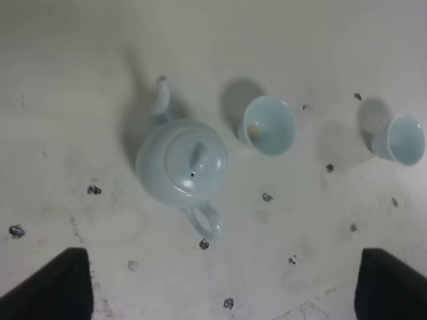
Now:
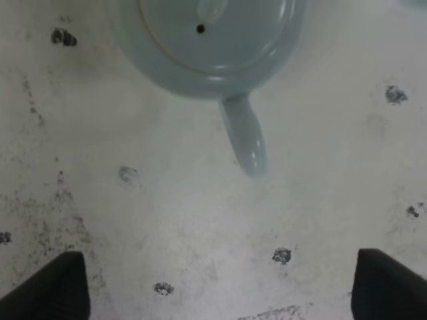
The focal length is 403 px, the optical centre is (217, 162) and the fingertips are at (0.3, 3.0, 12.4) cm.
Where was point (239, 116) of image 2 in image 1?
[206, 211]
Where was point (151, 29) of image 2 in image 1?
[172, 177]
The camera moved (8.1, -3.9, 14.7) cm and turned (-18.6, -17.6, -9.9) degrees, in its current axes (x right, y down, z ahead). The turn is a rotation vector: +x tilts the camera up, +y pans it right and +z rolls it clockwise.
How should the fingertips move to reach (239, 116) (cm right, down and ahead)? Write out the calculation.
Same point in image 1: (206, 211)
Lens distortion: small
With the camera's turn undone = (206, 211) rotated by (18.6, 17.6, 9.9) degrees = (337, 86)
Shift in x = 337 - 239 = 98 px
Pixels from centre = 337 - 217 = 120 px
Depth = (focal length · move right - pixels from centre · move ahead) / shift = (403 · 8.1 - 120 · 14.7) / 98 = (3264.3 - 1764) / 98 = 1500.3 / 98 = 15.3 cm
Right of the camera = (x - centre x) · depth / focal length = (239 - 217) · 15.3 / 403 = 0.8 cm
Down from the camera = (y - centre y) · depth / focal length = (116 - 162) · 15.3 / 403 = -1.7 cm
From the fingertips = (right, down, depth) - fingertips = (0.8, -1.7, 15.3) - (0.3, 3.0, 12.4) = (0.5, -4.7, 2.9) cm
Would closing now pinch that exact spot? no
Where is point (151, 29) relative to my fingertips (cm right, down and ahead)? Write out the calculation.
Same point in image 1: (172, 177)
Lens distortion: small
With the camera's turn undone = (172, 177) rotated by (18.6, 17.6, 9.9) degrees = (308, 44)
Shift in x = 308 - 151 = 157 px
Pixels from centre = 308 - 217 = 91 px
Depth = (focal length · move right - pixels from centre · move ahead) / shift = (403 · 8.1 - 91 · 14.7) / 157 = (3264.3 - 1337.7) / 157 = 1926.6 / 157 = 12.3 cm
Right of the camera = (x - centre x) · depth / focal length = (151 - 217) · 12.3 / 403 = -2.0 cm
Down from the camera = (y - centre y) · depth / focal length = (29 - 162) · 12.3 / 403 = -4.1 cm
From the fingertips = (right, down, depth) - fingertips = (-2.0, -4.1, 12.3) - (0.3, 3.0, 12.4) = (-2.3, -7.1, -0.1) cm
Would closing now pinch that exact spot? no
